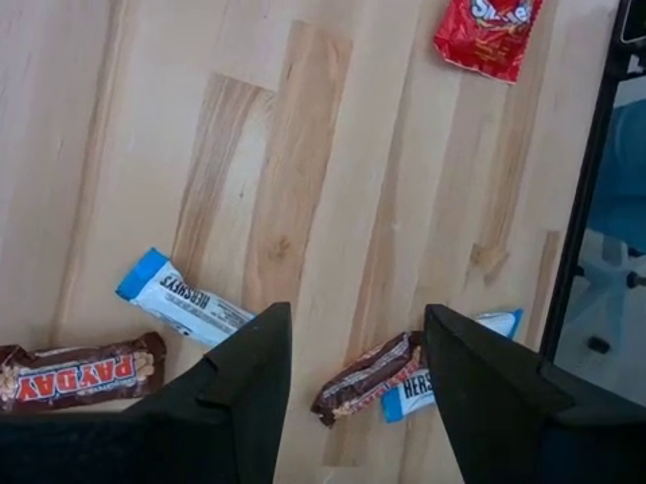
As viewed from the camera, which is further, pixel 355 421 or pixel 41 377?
pixel 355 421

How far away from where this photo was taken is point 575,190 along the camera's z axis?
1.240 ft

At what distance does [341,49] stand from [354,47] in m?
0.010

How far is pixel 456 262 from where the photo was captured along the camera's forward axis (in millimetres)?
341

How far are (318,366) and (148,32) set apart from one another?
0.236 metres

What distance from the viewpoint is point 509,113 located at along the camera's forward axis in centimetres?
34.4

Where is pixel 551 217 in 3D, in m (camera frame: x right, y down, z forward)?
(0.194, -0.021, 0.371)

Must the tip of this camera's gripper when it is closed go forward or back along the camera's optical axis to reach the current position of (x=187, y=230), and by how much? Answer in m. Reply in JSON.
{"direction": "forward", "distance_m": 0.157}

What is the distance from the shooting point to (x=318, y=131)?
0.289 m

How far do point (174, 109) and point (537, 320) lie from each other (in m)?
0.334

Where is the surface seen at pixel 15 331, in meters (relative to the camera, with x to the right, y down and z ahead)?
(-0.171, 0.050, 0.238)

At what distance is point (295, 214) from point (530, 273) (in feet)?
0.707

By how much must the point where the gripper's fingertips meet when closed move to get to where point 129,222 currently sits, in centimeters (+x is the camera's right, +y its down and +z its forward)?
(-12.2, -3.2, 14.4)

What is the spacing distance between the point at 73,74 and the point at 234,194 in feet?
0.356

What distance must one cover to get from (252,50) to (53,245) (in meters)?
0.163

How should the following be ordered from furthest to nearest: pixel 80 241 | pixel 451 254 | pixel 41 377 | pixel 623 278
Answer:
pixel 623 278, pixel 451 254, pixel 80 241, pixel 41 377

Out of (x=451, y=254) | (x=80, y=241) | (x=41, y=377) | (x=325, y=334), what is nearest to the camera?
(x=41, y=377)

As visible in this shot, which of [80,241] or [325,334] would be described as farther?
[325,334]

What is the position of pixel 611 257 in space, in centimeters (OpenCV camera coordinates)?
(93.6, 5.0, 140.8)

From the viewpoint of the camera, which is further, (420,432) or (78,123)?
(420,432)

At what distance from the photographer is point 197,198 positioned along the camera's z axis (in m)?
0.266

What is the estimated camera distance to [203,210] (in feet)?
0.880

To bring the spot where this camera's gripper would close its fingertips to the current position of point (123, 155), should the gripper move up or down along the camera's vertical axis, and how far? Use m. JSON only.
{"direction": "up", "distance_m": 0.070}

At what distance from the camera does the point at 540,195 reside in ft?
1.195

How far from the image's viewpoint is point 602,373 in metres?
1.631

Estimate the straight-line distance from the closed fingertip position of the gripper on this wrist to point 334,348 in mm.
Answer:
209

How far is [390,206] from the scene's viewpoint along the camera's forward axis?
12.40 inches
